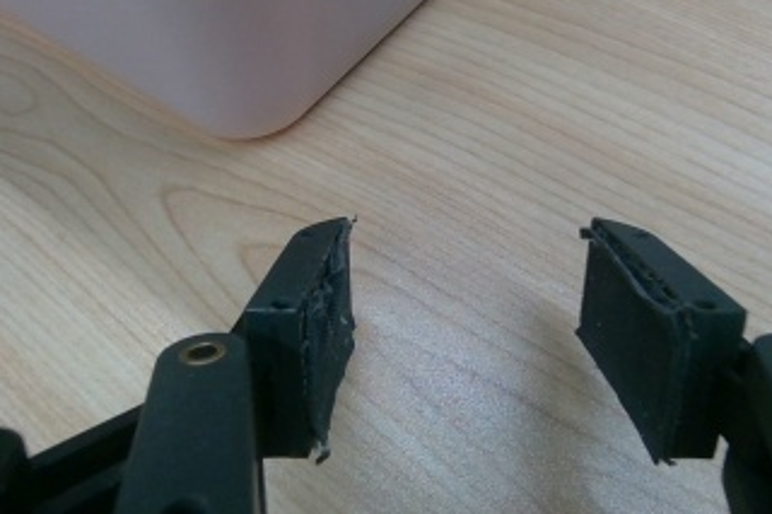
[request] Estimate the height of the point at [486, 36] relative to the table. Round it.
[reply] It's 0.00 m up.
